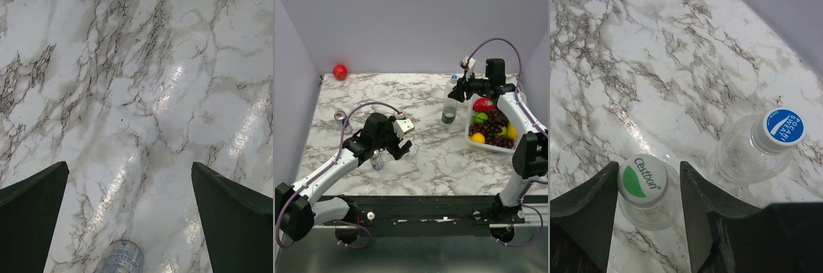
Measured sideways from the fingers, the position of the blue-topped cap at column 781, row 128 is 9cm right.
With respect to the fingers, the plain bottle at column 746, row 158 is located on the right.
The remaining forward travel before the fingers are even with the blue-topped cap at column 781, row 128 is 2cm.
